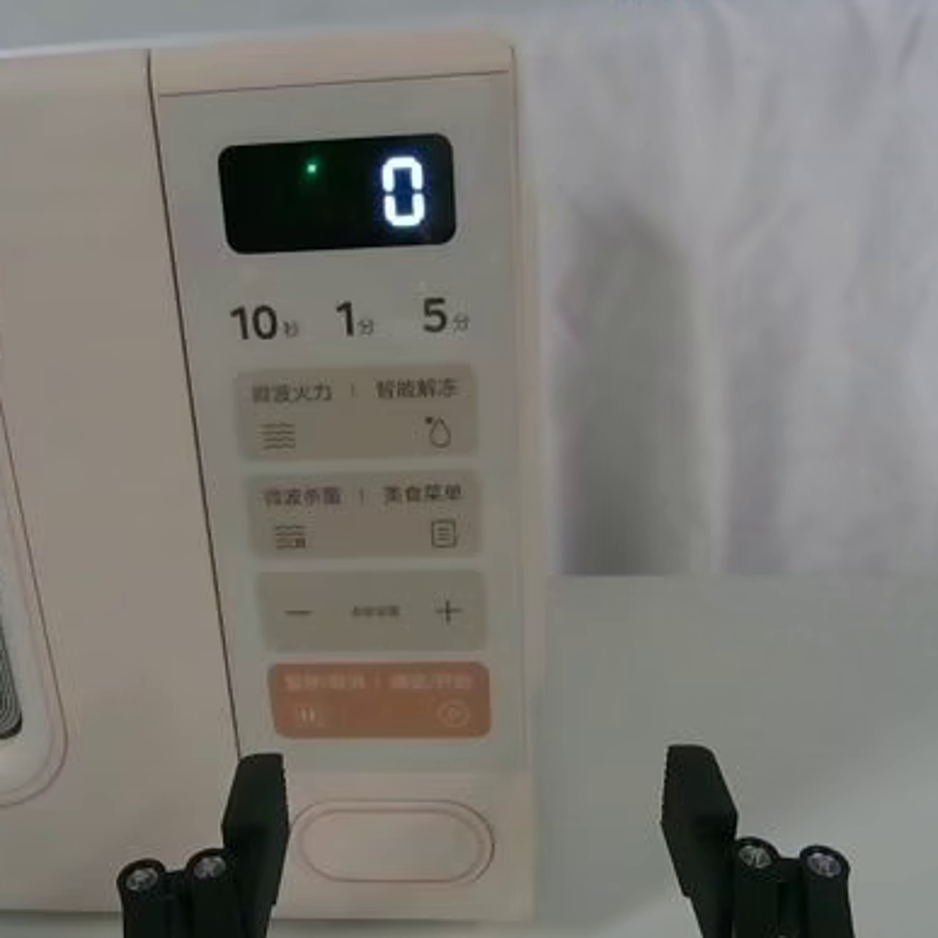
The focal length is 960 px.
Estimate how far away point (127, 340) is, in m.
0.23
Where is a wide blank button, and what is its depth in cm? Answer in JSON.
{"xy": [393, 842], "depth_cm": 27.0}
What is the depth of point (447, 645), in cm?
24.8
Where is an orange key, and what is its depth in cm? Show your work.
Pixel: (379, 701)
Opposite edges: (270, 700), (488, 700)
Size in pixels = 488 - 270 = 218 px
Actual size ≈ 5.9 cm
Distance from the camera = focal length · actual size / size in pixels = 960 · 5.9 / 218 = 26.0 cm
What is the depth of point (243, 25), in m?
0.71
